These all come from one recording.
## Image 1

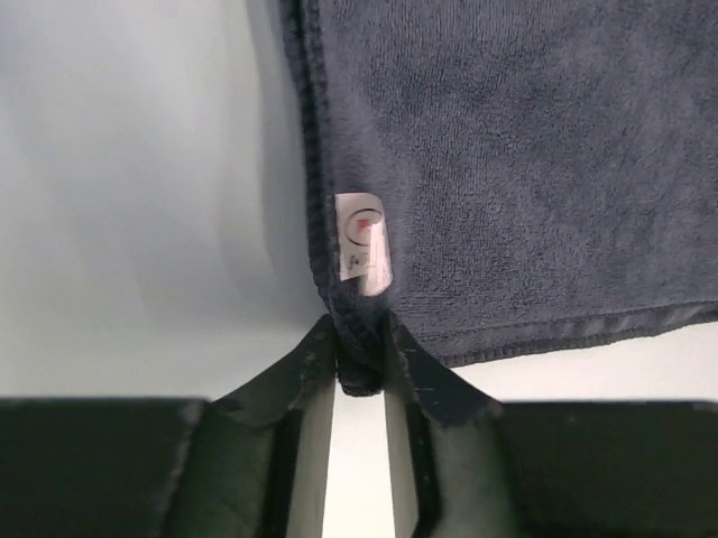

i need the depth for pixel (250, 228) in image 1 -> 137 mm
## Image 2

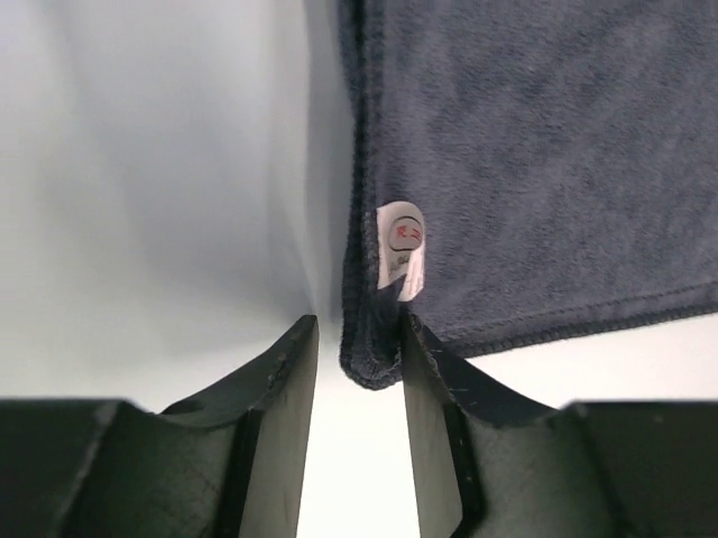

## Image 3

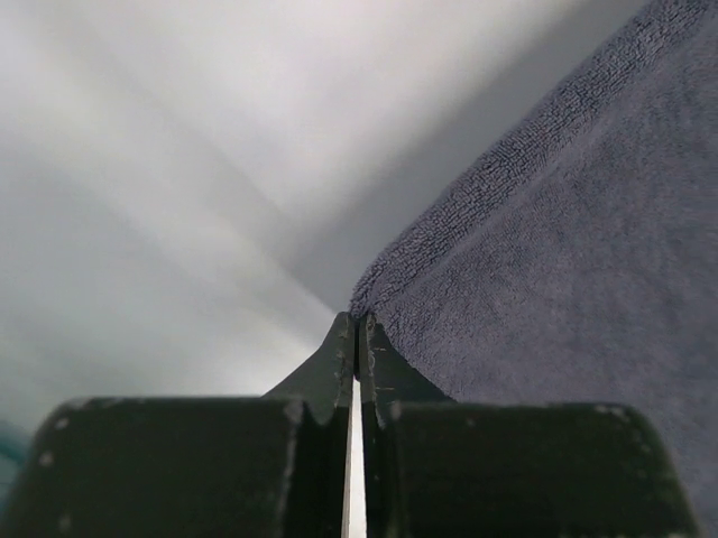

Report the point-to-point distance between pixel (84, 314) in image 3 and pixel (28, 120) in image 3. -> 76 mm
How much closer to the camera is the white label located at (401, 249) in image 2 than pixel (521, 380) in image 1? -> 62 mm
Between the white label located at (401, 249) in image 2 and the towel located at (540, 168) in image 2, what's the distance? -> 56 mm
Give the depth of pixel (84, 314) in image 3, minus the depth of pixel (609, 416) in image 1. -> 143 mm
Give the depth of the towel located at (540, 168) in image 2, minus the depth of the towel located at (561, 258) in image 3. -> -36 mm
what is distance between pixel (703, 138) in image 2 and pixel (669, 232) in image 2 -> 39 mm
